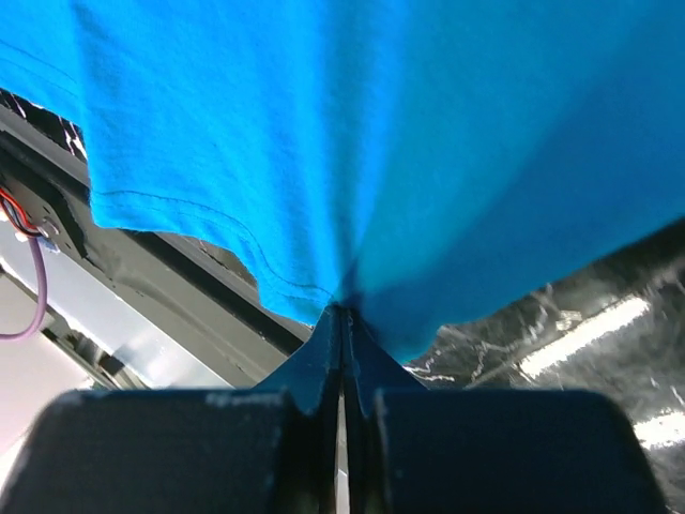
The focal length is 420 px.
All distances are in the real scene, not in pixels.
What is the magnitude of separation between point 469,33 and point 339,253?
0.222ft

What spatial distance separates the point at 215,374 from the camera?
0.34 m

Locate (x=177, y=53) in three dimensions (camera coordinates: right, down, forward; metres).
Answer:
(-0.044, -0.054, 0.107)

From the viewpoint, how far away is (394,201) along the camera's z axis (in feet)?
0.34

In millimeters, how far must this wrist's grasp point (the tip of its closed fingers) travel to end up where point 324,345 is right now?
44

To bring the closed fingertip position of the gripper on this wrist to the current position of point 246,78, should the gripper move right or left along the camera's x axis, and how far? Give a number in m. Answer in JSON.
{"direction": "left", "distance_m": 0.023}

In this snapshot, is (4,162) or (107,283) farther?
(107,283)

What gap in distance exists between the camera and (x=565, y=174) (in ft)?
0.25

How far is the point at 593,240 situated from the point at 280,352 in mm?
169

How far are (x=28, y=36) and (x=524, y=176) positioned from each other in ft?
0.52

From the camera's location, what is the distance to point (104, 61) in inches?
4.69

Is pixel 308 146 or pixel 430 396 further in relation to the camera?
pixel 308 146

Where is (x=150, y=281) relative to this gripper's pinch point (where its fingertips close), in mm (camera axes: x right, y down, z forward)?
(-122, -7, 114)

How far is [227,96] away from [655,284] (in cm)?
10.7

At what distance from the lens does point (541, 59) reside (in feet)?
0.22

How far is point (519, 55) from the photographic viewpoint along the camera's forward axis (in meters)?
0.07

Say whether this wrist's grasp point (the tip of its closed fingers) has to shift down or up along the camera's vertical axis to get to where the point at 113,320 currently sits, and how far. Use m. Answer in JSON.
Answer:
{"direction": "down", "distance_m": 0.044}

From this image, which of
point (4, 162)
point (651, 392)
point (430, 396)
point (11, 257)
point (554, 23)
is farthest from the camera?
point (11, 257)

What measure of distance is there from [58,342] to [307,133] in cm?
233.0

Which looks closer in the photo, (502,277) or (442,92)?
(442,92)

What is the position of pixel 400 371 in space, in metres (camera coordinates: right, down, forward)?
(0.011, 0.023, 0.089)

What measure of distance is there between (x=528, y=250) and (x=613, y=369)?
3.9cm

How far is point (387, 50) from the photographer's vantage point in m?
0.08

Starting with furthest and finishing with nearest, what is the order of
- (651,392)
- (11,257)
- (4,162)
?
(11,257), (4,162), (651,392)

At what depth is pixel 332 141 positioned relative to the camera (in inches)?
3.90

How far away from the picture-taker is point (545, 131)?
0.07 m

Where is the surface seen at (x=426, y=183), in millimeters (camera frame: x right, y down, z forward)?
(18, -17, 94)
